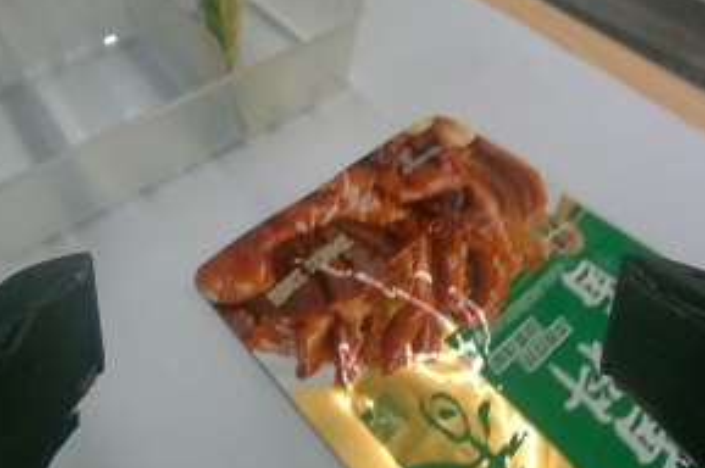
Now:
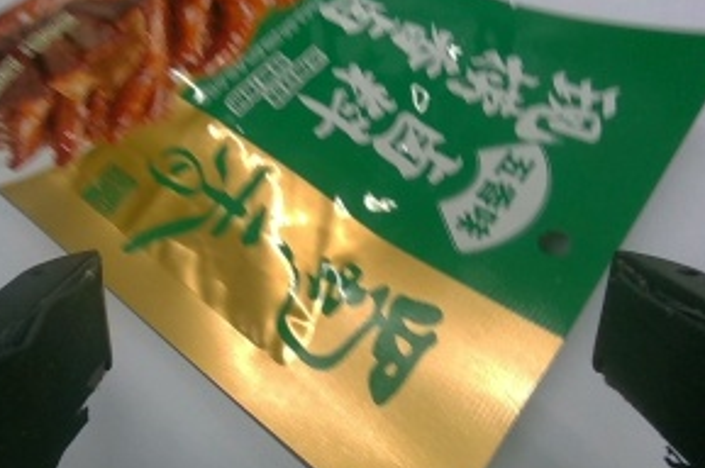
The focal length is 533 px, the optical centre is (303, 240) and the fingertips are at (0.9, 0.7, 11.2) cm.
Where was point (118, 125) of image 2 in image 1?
[392, 358]
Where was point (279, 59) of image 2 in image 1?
[530, 323]
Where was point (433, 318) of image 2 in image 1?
out of view
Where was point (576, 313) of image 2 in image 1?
out of view
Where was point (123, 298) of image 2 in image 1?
out of view
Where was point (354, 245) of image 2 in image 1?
out of view
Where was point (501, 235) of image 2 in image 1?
out of view
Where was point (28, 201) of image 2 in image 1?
[313, 411]
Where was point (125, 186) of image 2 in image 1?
[398, 418]
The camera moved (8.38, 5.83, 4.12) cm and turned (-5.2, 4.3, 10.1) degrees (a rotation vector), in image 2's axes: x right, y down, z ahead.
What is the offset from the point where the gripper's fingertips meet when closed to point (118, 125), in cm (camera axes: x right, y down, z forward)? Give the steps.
In image 1: (392, 358)
Lens distortion: small
With the camera's turn undone = (392, 358) rotated by (5.2, -4.3, -10.1) degrees = (365, 294)
Parallax in x = 365 − 118 = 247 px
Pixels from centre = 365 − 303 = 62 px
Depth = (focal length × move right − pixels from centre × move ahead) ÷ parallax = (533 × 8.38 − 62 × 4.12) ÷ 247 = (4466.54 − 255.44) ÷ 247 = 4211.1 ÷ 247 = 17.0 cm
Right of the camera = (x − centre x) × depth ÷ focal length = (118 − 303) × 17.0 ÷ 533 = -5.9 cm
Down from the camera = (y − centre y) × depth ÷ focal length = (125 − 240) × 17.0 ÷ 533 = -3.7 cm
From the fingertips = (right, down, depth) − fingertips = (-5.9, -3.7, 17.0) − (0.9, 0.7, 11.2) = (-6.8, -4.4, 5.8) cm
Between the fingers? no
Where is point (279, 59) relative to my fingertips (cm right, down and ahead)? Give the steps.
In image 1: (530, 323)
Lens distortion: small
With the camera's turn undone = (530, 323) rotated by (5.2, -4.3, -10.1) degrees = (489, 237)
Parallax in x = 489 − 279 = 210 px
Pixels from centre = 489 − 303 = 186 px
Depth = (focal length × move right − pixels from centre × move ahead) ÷ parallax = (533 × 8.38 − 186 × 4.12) ÷ 210 = (4466.54 − 766.32) ÷ 210 = 3700.22 ÷ 210 = 17.6 cm
Right of the camera = (x − centre x) × depth ÷ focal length = (279 − 303) × 17.6 ÷ 533 = -0.8 cm
Down from the camera = (y − centre y) × depth ÷ focal length = (59 − 240) × 17.6 ÷ 533 = -6.0 cm
From the fingertips = (right, down, depth) − fingertips = (-0.8, -6.0, 17.6) − (0.9, 0.7, 11.2) = (-1.7, -6.7, 6.4) cm
Between the fingers? no
